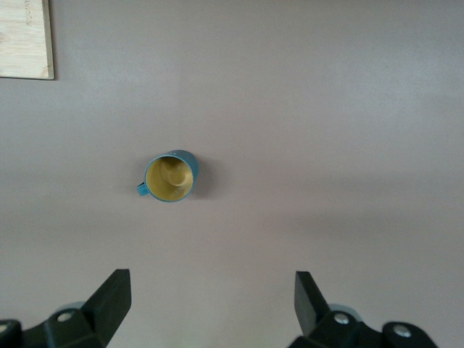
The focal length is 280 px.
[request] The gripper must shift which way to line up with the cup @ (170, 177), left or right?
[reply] left
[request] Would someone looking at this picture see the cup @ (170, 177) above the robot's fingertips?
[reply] yes
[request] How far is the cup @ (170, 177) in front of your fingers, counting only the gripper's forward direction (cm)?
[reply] 40.2 centimeters
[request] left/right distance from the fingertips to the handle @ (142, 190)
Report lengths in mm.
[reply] 157 millimeters left
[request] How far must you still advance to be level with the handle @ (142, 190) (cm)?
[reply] 36.4 centimeters
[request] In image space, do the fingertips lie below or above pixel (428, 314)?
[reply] above
